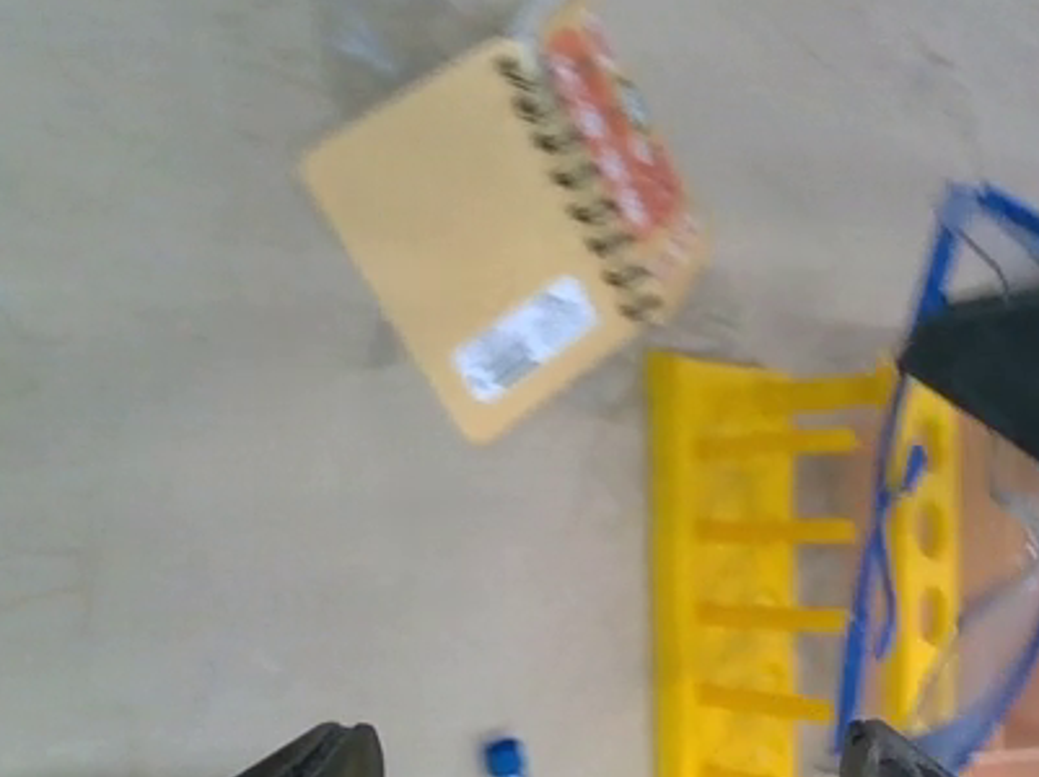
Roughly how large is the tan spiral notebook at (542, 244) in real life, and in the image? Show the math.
True span ≈ 10.4 cm
Opposite edges: (431, 78), (614, 352)
Span in pixels = √((614 - 431)² + (352 - 78)²) = 329 px
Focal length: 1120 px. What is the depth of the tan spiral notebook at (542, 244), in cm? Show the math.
Depth = focal length · true span / span in pixels = 1120 · 10.4 / 329 = 35.4 cm
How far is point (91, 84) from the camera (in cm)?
28.1
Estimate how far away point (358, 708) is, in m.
0.340
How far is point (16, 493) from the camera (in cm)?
27.0
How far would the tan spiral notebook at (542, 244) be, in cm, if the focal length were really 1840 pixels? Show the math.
Depth = focal length · true span / span in pixels = 1840 · 10.4 / 329 = 58.2 cm
